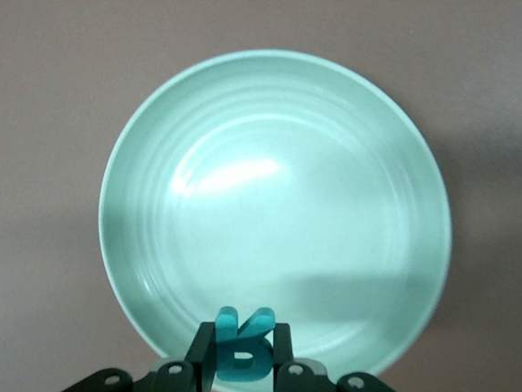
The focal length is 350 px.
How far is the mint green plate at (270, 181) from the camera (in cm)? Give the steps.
True size ≈ 19.6 cm
Edge pixels: (102, 185), (449, 235)
Size in pixels = √((449 − 102)² + (235 − 185)²) = 351 px
Distance from the camera = focal length × true size / size in pixels = 350 × 19.6 / 351 = 19.5 cm
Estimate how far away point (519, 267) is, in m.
0.20
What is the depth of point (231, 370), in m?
0.15
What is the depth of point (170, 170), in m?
0.22
